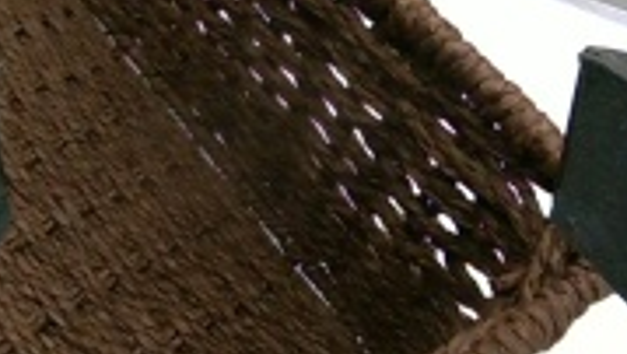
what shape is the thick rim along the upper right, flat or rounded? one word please rounded
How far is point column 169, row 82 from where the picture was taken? About 25.7 cm.
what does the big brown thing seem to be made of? woven fiber or wicker-like strands
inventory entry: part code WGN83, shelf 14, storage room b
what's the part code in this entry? the part code is WGN83.
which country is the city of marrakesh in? marrakesh is in morocco.
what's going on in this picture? it's a close-up of a brown woven object, with light coming through gaps in the weave and dark gripper parts at the edges.
